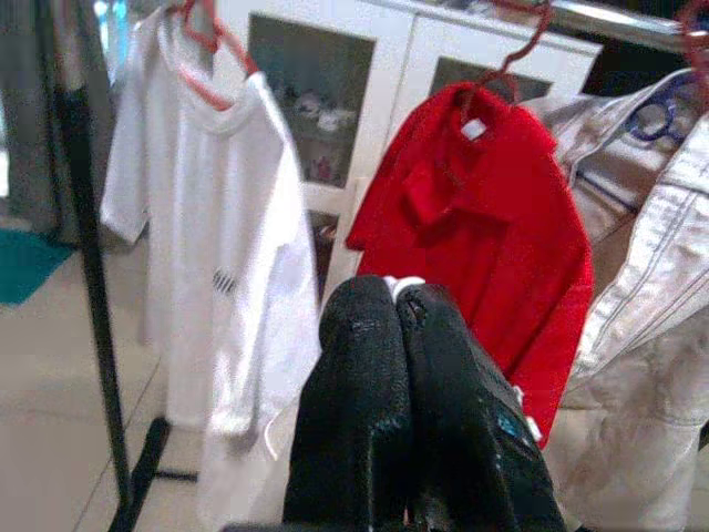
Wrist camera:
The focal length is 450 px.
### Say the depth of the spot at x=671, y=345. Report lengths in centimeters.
48.3 centimetres or so.

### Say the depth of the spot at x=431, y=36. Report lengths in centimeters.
85.5 centimetres or so.

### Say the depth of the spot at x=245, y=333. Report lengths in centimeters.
38.6 centimetres or so.

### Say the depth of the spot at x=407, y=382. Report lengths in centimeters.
6.5 centimetres or so.

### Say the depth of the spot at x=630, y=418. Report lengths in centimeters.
53.4 centimetres or so.

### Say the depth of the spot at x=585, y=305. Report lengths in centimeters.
37.0 centimetres or so.

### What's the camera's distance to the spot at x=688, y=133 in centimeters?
Somewhere near 43.6 centimetres.

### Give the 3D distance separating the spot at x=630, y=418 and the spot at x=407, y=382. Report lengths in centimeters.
About 58.9 centimetres, straight-line.

